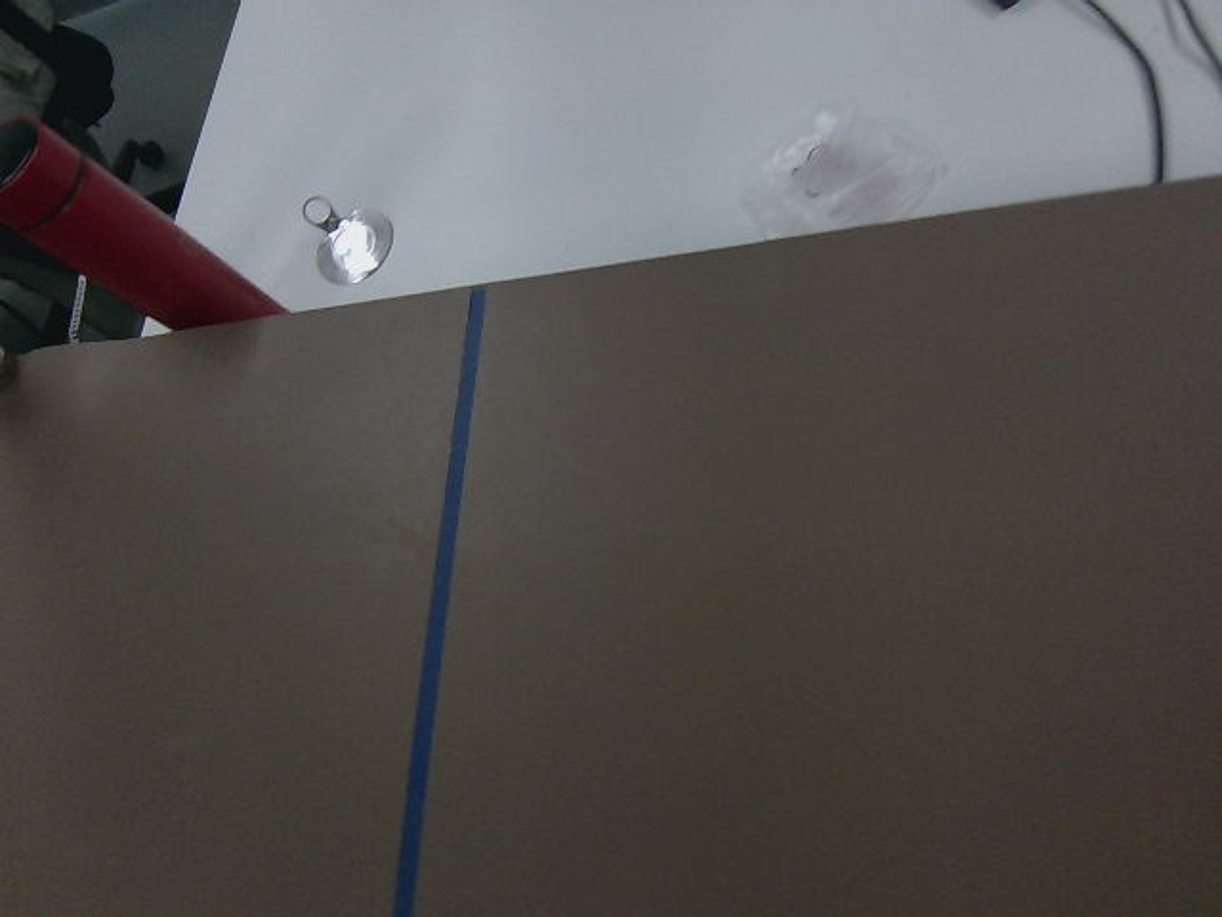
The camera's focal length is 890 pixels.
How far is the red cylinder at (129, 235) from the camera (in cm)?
55.3
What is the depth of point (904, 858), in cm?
32.4
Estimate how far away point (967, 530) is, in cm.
35.9
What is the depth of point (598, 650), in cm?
39.5
